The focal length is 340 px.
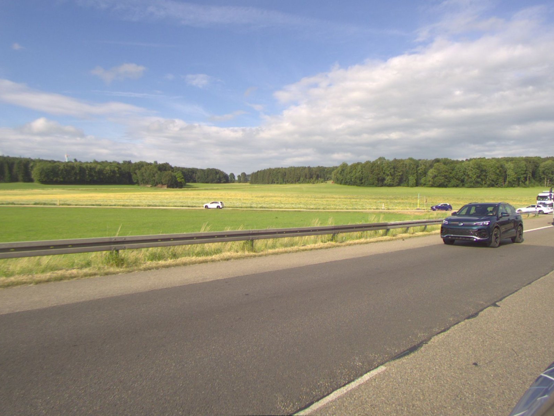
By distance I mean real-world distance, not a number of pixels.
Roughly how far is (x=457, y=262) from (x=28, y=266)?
41.0 ft

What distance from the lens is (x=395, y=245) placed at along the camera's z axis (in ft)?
42.2

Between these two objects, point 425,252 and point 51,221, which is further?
point 51,221

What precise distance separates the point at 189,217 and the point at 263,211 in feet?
64.4

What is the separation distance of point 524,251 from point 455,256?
280 cm

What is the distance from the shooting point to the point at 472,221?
40.9ft

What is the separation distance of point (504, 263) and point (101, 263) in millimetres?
9903

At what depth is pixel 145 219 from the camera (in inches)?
1912

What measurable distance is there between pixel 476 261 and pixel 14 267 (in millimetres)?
13406

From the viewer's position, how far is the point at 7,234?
30.6 metres

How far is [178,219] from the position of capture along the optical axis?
49.2 metres

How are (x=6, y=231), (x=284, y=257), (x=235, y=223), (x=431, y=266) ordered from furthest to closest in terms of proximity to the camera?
(x=235, y=223), (x=6, y=231), (x=284, y=257), (x=431, y=266)

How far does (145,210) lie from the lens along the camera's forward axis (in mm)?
74682

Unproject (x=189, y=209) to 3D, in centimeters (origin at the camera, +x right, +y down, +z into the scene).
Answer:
(-1913, 29, 7529)

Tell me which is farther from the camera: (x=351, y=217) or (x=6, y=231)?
(x=351, y=217)

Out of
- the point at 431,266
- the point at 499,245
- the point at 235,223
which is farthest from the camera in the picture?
the point at 235,223

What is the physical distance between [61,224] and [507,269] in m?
45.5

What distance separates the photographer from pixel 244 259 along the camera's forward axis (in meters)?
9.45

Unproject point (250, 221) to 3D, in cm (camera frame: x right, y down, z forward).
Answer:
(-369, 172, 4738)

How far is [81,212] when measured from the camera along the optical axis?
66617 mm

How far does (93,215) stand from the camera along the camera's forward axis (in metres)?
56.9

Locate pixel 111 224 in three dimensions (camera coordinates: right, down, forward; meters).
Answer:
(-19.78, 1.92, 41.08)

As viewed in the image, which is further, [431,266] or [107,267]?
[431,266]
